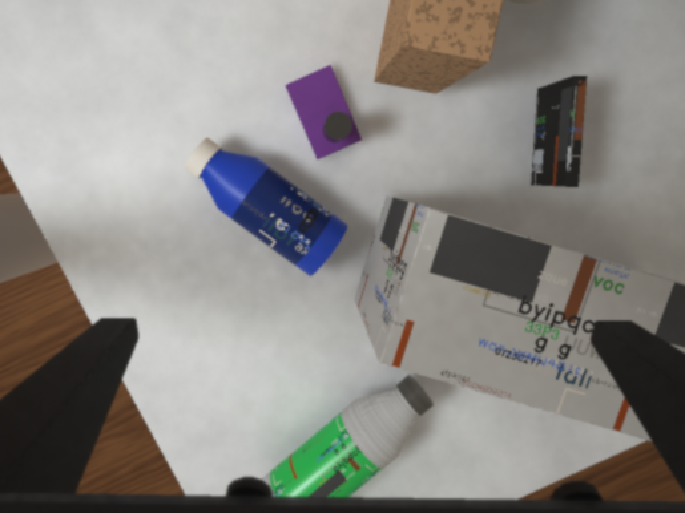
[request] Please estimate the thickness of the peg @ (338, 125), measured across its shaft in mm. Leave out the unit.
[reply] 19
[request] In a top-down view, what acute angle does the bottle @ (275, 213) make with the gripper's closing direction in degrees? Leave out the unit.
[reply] 37
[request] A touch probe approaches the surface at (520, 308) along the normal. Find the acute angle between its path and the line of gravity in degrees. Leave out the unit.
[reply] 0
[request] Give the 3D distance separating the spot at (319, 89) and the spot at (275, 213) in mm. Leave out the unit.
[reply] 108
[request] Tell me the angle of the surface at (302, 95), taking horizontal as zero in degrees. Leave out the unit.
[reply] 0
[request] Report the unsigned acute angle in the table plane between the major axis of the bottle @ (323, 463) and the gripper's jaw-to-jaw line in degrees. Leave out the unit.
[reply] 42
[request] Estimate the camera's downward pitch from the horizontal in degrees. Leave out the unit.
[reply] 80
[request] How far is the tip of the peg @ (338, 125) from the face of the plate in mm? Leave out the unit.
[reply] 43
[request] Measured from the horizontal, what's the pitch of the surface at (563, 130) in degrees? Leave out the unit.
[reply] 89
